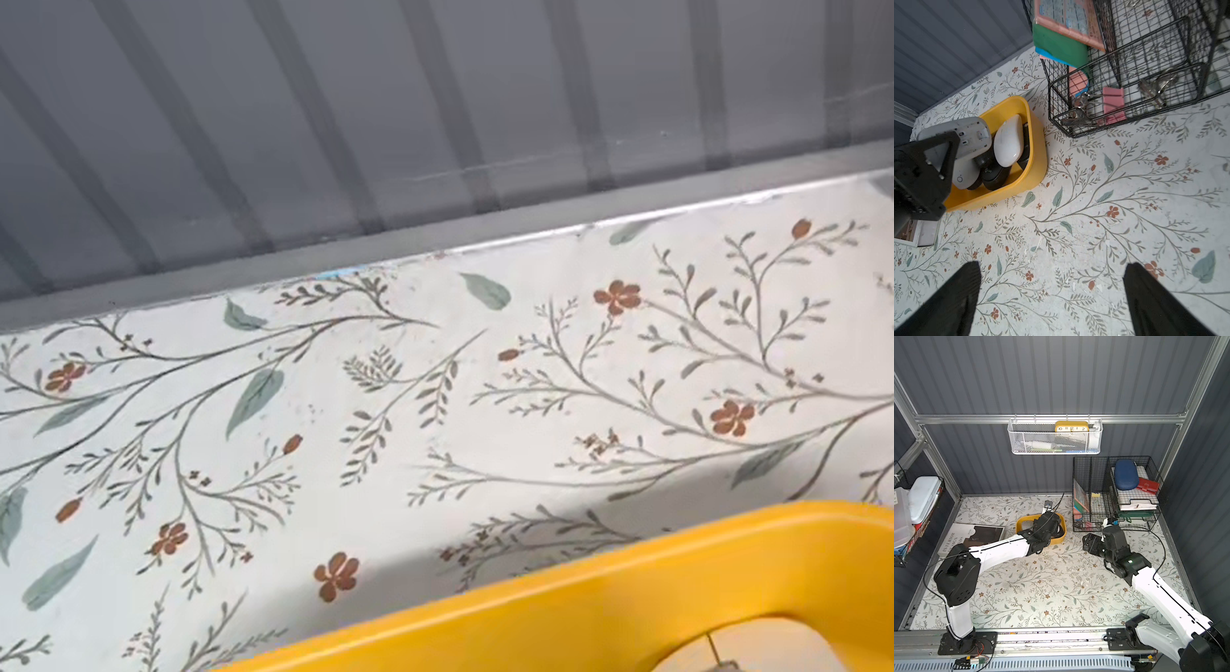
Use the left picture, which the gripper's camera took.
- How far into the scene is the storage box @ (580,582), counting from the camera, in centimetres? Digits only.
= 20.9
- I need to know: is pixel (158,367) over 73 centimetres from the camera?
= No
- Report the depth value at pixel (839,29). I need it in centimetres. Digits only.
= 36.9
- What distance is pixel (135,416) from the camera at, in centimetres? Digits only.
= 40.3
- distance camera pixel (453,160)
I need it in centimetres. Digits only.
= 44.0
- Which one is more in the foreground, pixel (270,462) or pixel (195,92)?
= pixel (270,462)
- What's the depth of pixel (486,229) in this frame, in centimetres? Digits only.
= 40.9
